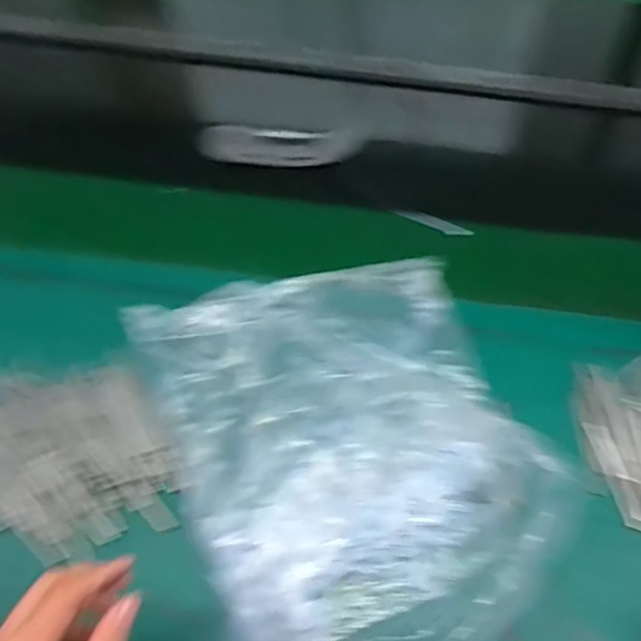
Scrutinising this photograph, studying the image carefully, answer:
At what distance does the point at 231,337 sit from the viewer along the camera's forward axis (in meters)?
0.565

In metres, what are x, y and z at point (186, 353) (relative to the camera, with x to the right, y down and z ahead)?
(-0.128, 0.038, 0.561)

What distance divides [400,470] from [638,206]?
1216 millimetres

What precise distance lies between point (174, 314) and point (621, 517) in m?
0.478

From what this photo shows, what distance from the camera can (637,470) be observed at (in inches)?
17.72

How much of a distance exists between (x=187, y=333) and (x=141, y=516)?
183 millimetres

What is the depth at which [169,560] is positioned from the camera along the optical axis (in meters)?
0.441

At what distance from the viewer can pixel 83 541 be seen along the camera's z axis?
459mm

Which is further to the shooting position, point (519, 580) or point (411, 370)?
point (411, 370)

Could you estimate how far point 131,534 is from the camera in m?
0.462

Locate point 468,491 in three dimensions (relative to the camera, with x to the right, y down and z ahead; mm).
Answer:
(130, 150, 443)

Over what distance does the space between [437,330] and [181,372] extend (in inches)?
10.24

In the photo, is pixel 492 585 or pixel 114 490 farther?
pixel 114 490

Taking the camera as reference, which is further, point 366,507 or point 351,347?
point 351,347

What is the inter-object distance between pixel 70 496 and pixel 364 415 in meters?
0.263

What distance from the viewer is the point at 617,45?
1256 millimetres

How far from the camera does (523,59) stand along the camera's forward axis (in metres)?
1.722

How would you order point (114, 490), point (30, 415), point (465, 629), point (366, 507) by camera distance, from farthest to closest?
point (30, 415) → point (114, 490) → point (366, 507) → point (465, 629)

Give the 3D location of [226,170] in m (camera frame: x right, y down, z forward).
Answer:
(-0.214, -0.346, 1.467)

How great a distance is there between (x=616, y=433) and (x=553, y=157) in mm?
1075

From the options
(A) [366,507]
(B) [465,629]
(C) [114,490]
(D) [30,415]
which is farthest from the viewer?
(D) [30,415]

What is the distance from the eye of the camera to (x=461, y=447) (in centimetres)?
46.5

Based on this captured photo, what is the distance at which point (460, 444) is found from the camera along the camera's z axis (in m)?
0.467
